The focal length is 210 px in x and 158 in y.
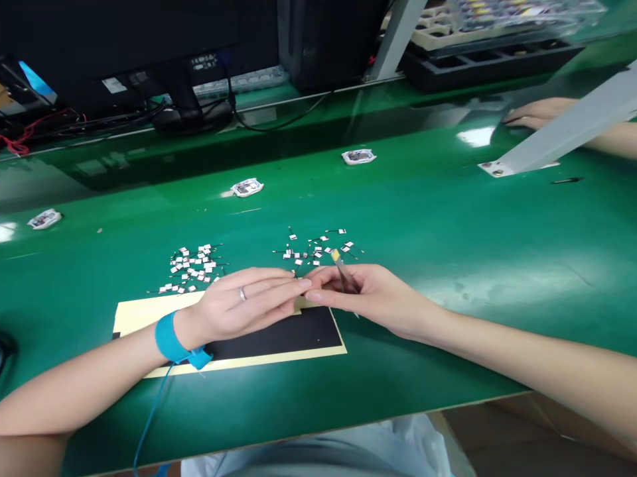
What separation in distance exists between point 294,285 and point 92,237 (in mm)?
370

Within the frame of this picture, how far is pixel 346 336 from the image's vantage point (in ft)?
0.779

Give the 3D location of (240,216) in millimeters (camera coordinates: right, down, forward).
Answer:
(-123, -47, 308)

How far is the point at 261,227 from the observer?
0.299 m

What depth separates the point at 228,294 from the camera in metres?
0.145

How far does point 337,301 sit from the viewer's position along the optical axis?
0.180 meters

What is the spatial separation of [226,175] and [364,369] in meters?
0.409

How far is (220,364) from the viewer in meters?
0.197

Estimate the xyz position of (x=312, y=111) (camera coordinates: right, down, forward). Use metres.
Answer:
(-0.018, -0.353, 0.453)

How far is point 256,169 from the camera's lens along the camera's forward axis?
36.7 centimetres

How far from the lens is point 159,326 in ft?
0.522

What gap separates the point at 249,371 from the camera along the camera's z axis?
19.8 cm

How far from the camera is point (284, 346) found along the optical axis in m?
0.218

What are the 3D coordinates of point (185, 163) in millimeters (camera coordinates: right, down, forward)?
(-398, -306, 545)

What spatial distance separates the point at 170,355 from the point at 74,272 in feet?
0.803

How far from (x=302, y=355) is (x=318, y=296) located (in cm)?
10.5
